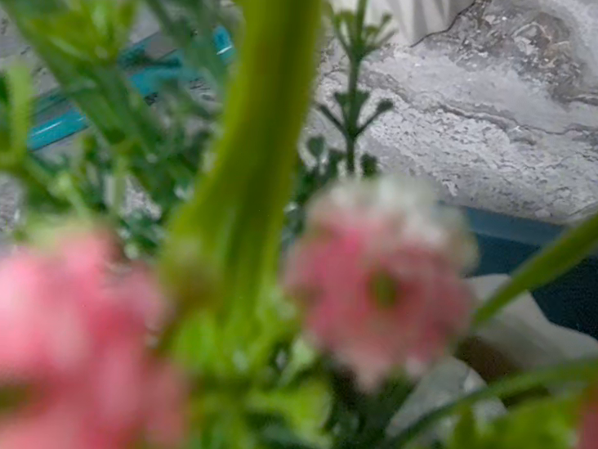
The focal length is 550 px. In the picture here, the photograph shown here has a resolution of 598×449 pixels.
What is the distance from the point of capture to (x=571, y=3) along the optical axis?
0.250 meters

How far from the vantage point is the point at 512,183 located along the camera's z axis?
227mm

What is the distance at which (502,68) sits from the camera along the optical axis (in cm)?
25.0

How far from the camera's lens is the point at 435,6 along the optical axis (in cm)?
25.0

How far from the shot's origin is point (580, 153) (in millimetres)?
221

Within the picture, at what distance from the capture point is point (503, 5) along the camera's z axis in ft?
0.861
